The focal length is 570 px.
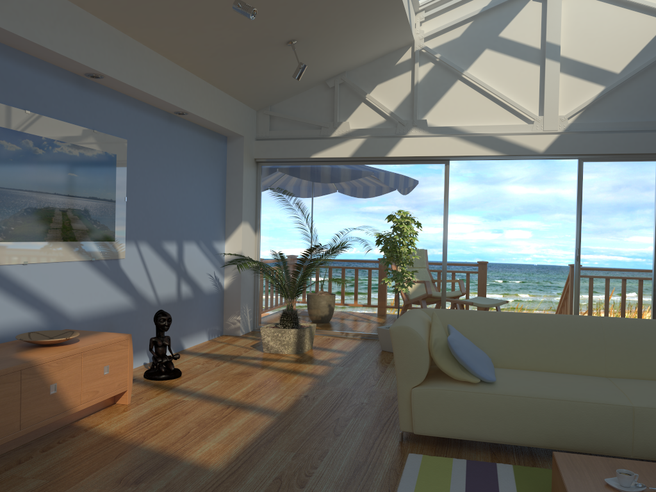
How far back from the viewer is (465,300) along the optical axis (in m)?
6.48

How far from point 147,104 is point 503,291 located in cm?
944

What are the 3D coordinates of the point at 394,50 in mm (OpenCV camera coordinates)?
(729, -2132, 6189)

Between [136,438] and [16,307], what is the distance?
1.15m

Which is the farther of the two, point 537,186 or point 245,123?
point 537,186

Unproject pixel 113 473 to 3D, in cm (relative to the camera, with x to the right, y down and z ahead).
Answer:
(-100, 106, 264)

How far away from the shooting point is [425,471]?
107 inches

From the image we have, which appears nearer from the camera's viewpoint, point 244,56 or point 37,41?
point 37,41

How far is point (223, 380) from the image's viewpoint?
4364 millimetres

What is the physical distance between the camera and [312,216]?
6493mm

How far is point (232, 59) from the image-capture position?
5.08 meters

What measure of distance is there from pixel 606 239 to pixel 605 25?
2.15 m

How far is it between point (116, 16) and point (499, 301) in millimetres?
4920

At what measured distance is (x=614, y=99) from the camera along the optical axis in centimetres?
567

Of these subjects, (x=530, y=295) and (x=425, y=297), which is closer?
(x=425, y=297)

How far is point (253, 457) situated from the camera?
287 cm

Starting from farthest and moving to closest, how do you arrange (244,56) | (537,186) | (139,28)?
(537,186), (244,56), (139,28)

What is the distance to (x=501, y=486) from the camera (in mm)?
2567

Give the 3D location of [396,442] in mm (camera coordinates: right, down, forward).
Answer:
(374, 1079, 3113)

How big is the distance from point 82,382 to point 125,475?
831mm

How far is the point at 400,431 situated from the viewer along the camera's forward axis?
3.14 metres

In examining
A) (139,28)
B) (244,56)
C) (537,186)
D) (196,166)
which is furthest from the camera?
(537,186)

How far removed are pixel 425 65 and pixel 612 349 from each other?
3.81m
